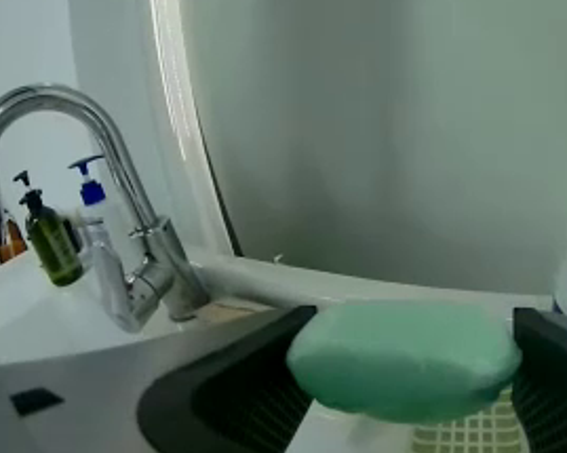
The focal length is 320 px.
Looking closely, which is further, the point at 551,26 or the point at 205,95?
the point at 205,95

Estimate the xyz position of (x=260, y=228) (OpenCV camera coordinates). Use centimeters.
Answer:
(-4.6, 0.4, 67.5)

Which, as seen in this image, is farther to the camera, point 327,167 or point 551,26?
point 327,167

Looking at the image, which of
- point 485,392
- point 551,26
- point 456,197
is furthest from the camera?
point 456,197

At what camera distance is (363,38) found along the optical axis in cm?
35.5

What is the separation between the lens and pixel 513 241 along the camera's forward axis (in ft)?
1.17

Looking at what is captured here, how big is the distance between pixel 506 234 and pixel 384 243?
0.634 feet

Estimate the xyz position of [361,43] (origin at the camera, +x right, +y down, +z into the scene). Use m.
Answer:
(0.086, -0.234, 0.359)

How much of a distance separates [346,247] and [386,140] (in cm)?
21.6

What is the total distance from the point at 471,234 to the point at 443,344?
0.39 meters

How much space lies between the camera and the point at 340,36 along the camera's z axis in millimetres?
373

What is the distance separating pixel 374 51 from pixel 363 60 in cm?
1.9

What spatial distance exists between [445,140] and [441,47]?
0.386 ft

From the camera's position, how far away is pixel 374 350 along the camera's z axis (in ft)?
0.24

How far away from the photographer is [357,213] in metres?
0.50

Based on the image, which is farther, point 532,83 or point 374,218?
point 374,218

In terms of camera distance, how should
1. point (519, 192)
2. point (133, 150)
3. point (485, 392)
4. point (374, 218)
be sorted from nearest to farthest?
point (485, 392) → point (519, 192) → point (374, 218) → point (133, 150)

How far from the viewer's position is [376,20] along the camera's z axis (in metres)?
0.33

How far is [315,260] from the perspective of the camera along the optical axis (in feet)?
2.04

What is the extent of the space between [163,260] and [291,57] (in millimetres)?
316

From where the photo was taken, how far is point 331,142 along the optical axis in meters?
0.46

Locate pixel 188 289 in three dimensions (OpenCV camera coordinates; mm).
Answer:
(-100, 66, 358)

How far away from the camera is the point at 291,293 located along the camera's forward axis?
1.024ft
